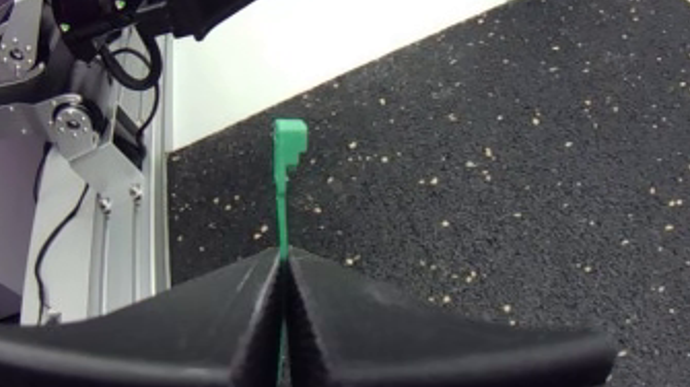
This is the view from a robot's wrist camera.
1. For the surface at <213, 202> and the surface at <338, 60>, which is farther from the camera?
the surface at <338, 60>
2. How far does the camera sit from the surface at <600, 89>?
about 36.0 cm
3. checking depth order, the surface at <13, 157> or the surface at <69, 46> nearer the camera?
the surface at <69, 46>
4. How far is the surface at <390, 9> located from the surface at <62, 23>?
about 36.6 cm
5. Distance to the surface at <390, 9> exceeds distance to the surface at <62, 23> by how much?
about 22.3 cm
